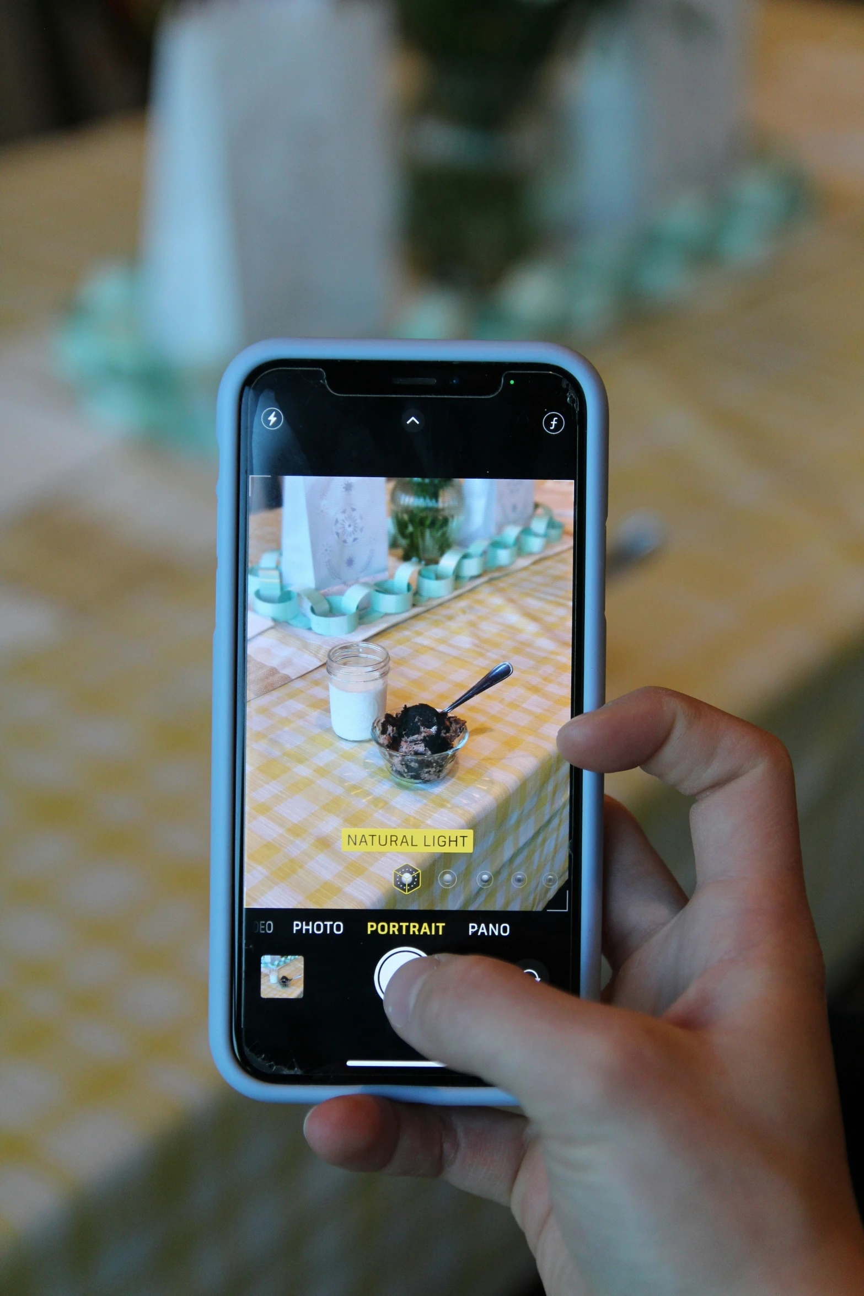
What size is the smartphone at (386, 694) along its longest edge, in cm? 14.6 centimeters
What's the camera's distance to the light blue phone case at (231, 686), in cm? 31.7 centimeters
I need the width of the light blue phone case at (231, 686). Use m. 0.074 meters
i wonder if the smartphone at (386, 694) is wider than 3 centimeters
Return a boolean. true
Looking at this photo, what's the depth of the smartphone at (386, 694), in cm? 32.1 centimeters
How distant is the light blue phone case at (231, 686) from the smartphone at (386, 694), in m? 0.030 meters
